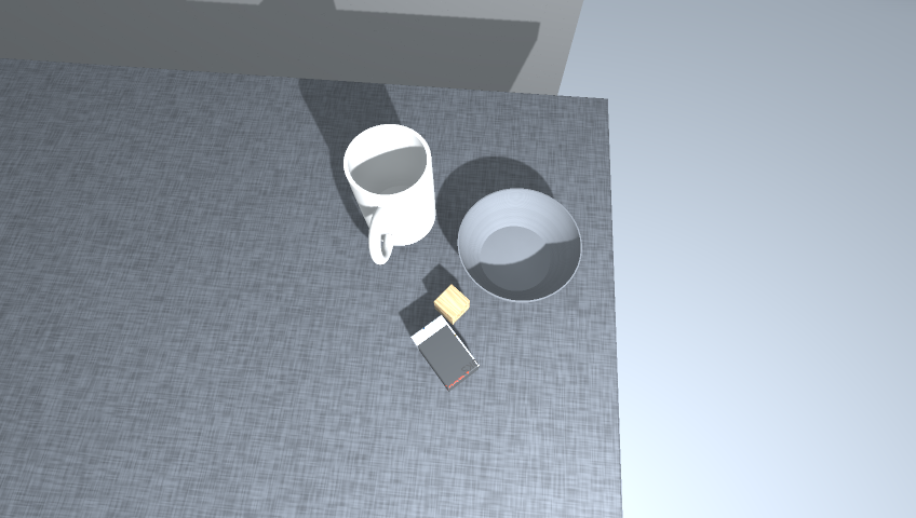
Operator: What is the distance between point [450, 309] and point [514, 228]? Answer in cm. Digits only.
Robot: 11.0
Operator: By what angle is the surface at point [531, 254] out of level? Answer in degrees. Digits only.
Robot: 0
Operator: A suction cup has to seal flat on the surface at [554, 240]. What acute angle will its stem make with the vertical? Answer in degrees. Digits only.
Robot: 53
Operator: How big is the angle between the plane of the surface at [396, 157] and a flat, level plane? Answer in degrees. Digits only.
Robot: 90
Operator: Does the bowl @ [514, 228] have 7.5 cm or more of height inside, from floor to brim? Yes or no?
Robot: No.
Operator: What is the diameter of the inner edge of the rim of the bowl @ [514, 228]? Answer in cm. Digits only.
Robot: 10.9
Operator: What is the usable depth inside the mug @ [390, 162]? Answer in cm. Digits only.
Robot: 9.4
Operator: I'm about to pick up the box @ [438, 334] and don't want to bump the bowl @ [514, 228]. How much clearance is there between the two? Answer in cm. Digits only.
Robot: 4.0
